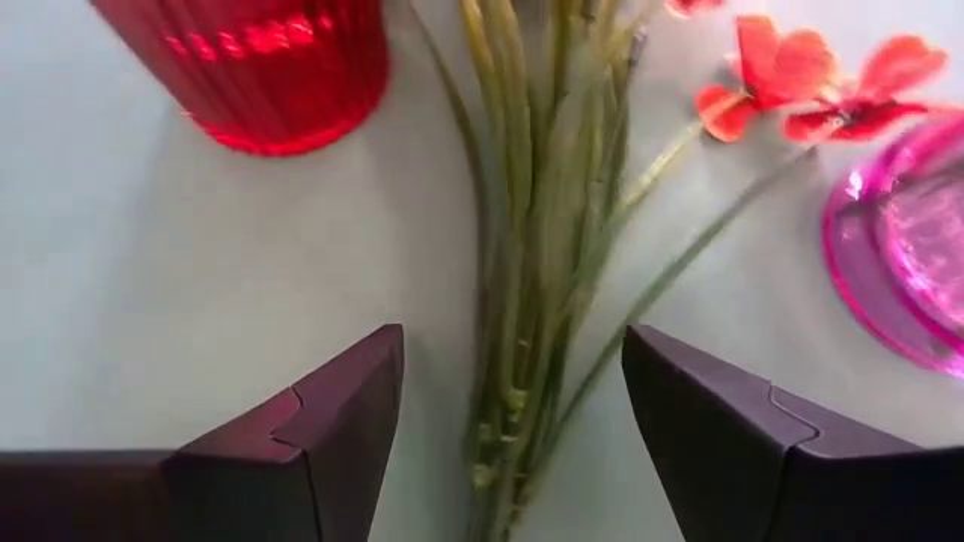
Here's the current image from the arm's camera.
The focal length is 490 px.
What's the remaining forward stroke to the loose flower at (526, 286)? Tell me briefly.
Approx. 10 mm.
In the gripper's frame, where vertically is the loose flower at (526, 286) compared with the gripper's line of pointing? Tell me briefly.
Go 11 mm up.
